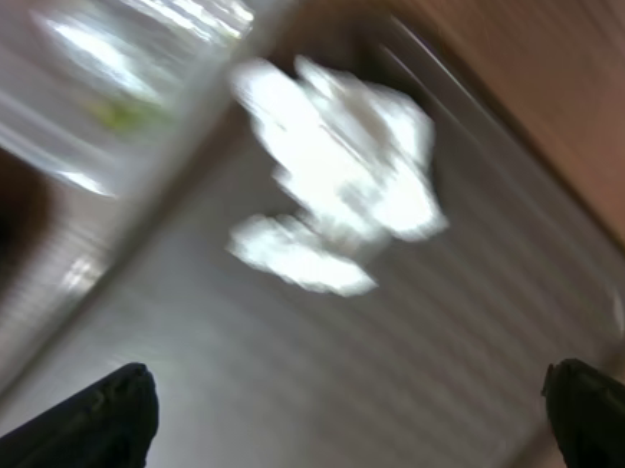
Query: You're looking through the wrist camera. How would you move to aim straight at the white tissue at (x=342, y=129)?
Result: left by 0.1 in and up by 0.5 in
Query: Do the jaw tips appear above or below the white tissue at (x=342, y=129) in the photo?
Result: below
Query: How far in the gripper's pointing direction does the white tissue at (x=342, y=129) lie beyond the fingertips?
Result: 6.0 in
